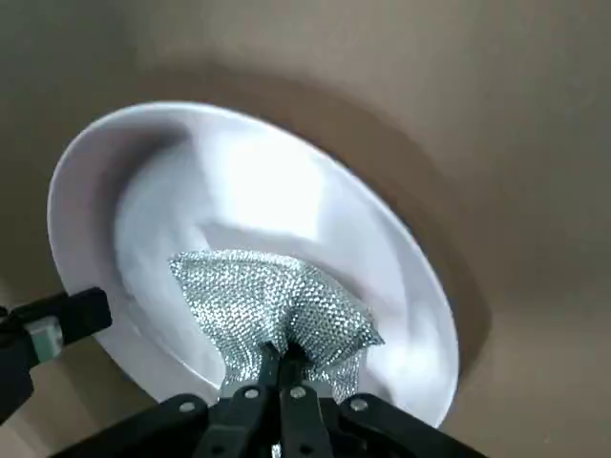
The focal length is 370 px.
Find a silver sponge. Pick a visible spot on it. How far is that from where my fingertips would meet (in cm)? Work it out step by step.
Where the fingertips would meet: pixel (286, 360), depth ≈ 15.6 cm
Silver sponge: pixel (277, 305), depth ≈ 14.2 cm
Forward = object depth − fingertip depth = 14.2 − 15.6 = -1.4 cm
Right of the fingertips ≈ -0.3 cm
Down from the fingertips ≈ -2.6 cm
Distance = √(forward² + right² + down²) = √((-1.4)² + (-0.3)² + (-2.6)²) = 3.0 cm
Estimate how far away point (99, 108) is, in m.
0.15
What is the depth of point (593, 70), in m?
0.09
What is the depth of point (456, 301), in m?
0.13
